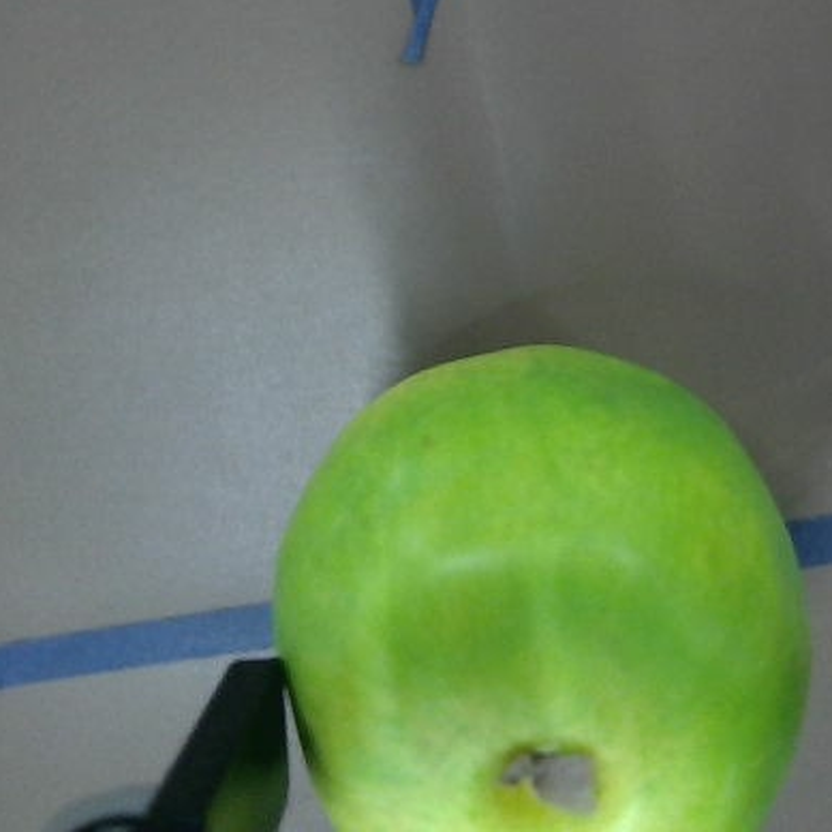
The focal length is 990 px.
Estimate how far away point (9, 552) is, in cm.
19.9
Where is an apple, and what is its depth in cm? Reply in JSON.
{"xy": [546, 555], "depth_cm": 12.2}
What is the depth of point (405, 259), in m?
0.177
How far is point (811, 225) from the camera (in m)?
0.169
